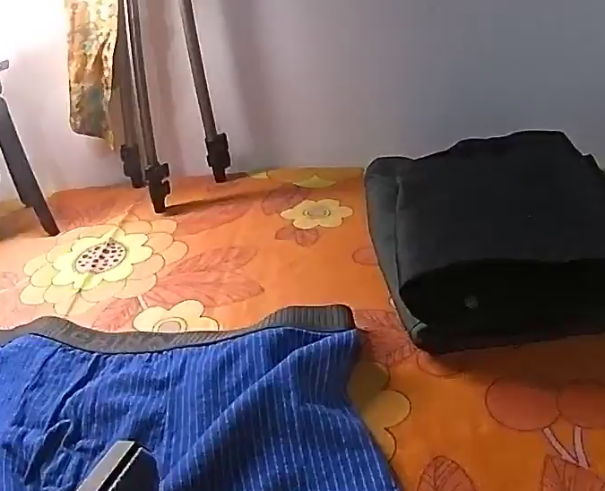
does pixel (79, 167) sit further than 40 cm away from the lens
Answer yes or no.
Yes.
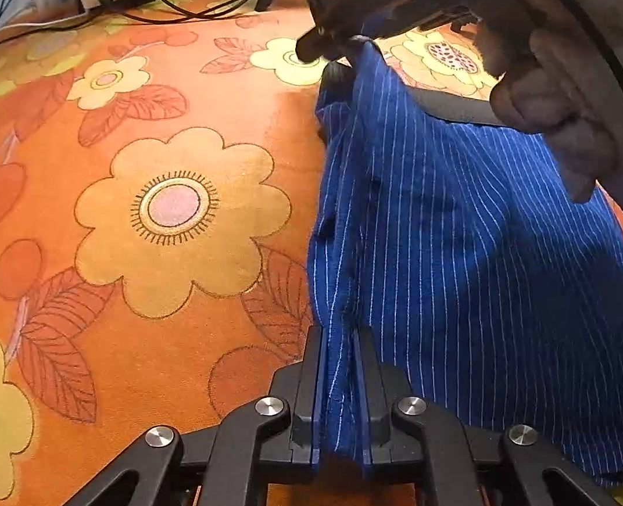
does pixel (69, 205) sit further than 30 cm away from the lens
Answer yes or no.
No.
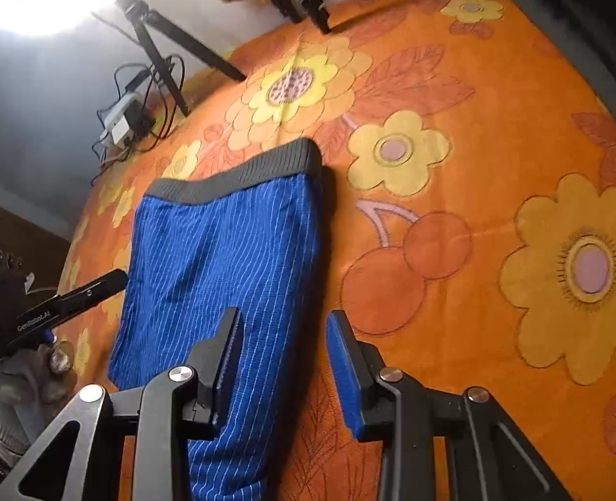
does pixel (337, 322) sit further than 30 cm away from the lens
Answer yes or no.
No.
